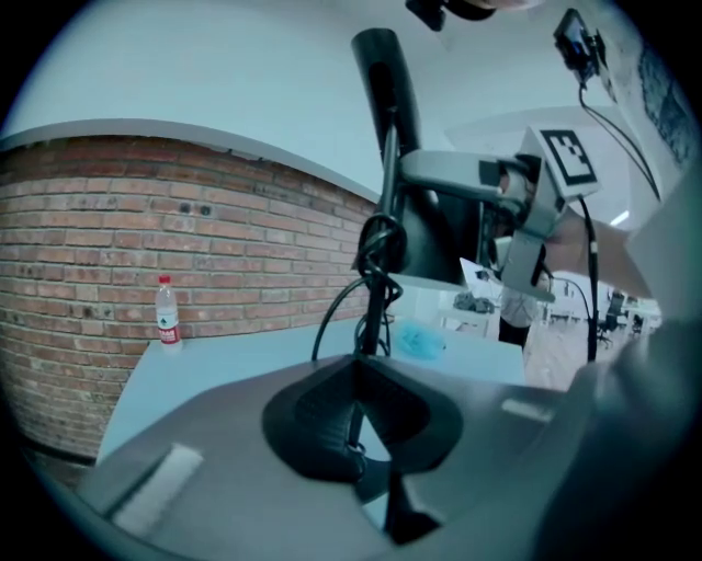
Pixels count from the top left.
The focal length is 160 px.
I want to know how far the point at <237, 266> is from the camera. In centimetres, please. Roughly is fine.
It's roughly 52 cm from the lens.
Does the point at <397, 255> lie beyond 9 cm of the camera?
yes
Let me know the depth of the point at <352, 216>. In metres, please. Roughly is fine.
About 0.85 m.
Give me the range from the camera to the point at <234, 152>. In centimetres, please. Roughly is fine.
The depth is 43 cm.
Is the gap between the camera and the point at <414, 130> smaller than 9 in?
yes
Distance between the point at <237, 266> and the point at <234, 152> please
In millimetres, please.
Straight line: 420 mm.
